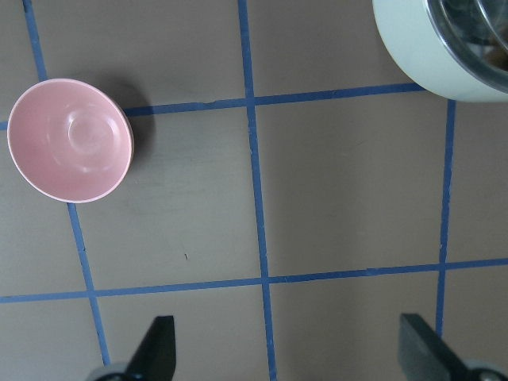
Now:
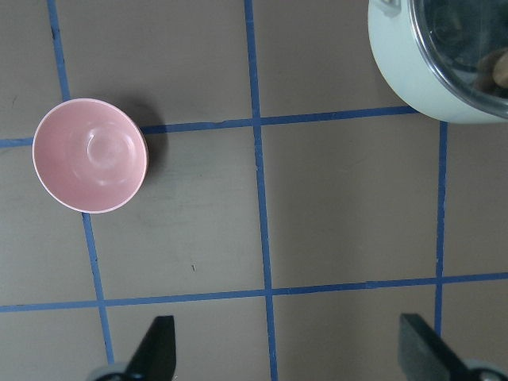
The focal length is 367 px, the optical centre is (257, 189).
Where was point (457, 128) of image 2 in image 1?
[466, 107]
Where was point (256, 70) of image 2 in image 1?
[249, 44]
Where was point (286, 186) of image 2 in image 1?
[283, 171]
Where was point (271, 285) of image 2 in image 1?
[268, 273]
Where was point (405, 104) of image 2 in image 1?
[410, 81]
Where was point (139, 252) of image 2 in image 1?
[128, 242]
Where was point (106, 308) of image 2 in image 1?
[97, 298]
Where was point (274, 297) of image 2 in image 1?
[271, 285]
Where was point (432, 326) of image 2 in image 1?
[435, 313]
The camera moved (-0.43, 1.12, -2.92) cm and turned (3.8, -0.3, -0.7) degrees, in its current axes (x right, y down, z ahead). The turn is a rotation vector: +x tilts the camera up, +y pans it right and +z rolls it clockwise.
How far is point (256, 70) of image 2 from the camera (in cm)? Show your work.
Same point in image 1: (249, 44)
Lens distortion: small
With the camera's turn undone = (249, 44) rotated by (-3.8, 0.3, 0.7) degrees = (253, 71)
Parallax in x = 253 - 256 = -3 px, too small to triangulate
Depth by eye ≈ 46.0 cm
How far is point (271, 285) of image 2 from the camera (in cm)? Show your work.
Same point in image 1: (268, 273)
Lens distortion: small
With the camera's turn undone = (268, 273) rotated by (-3.8, 0.3, 0.7) degrees = (269, 299)
Parallax in y = 299 - 285 = 14 px
Pixels from centre = 299 - 189 = 110 px
Depth = (focal length × move down - pixels from centre × move ahead) / parallax = (367 × 1.12 - 110 × (-2.92)) / 14 = (411.04 - (-321.2)) / 14 = 732.24 / 14 = 52.3 cm
